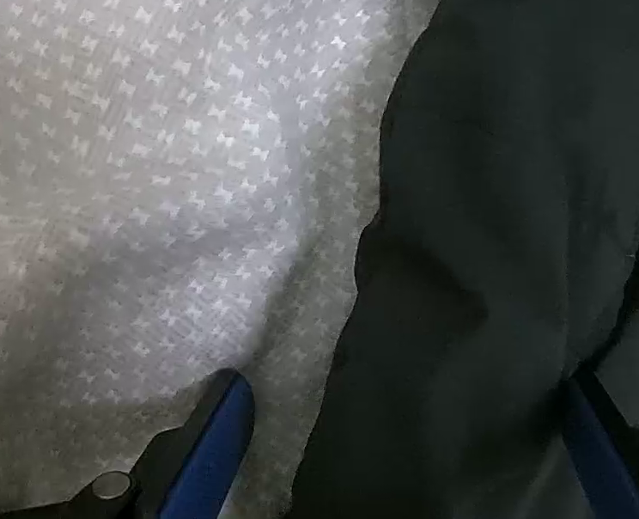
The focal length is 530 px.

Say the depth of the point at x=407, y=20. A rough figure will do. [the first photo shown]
Roughly 127 millimetres.
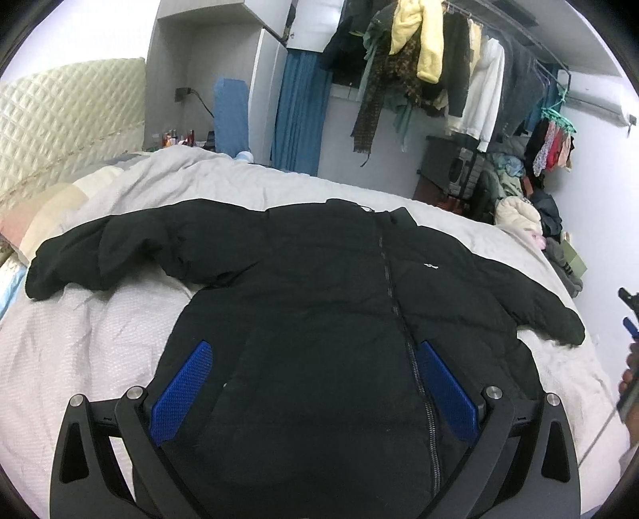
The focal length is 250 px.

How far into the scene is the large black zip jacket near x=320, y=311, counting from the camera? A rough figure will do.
I'd estimate 330 millimetres.
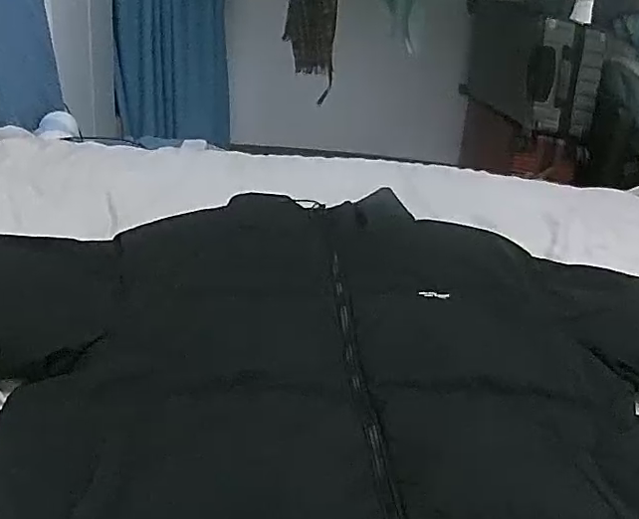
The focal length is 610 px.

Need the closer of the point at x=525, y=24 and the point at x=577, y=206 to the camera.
The nearer one is the point at x=577, y=206.
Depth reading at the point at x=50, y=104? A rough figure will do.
Somewhere near 1390 millimetres.
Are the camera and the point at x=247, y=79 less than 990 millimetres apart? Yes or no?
no
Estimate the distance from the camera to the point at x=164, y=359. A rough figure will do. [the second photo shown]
Estimated at 226 millimetres.
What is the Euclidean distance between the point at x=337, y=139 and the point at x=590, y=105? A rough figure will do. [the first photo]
The distance is about 67 millimetres.
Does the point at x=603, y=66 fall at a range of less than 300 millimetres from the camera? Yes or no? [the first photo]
yes
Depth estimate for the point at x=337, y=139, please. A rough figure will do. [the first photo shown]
Depth: 124 millimetres.
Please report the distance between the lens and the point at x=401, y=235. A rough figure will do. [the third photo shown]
The depth is 751 millimetres.
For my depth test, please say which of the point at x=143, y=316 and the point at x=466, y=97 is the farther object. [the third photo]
The point at x=466, y=97.
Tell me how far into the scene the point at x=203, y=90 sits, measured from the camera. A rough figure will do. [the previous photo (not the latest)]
I'd estimate 1065 millimetres.
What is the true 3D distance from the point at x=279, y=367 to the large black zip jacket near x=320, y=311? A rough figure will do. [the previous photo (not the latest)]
My estimate is 103 millimetres.
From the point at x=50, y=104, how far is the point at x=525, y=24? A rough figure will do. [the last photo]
roughly 1576 millimetres
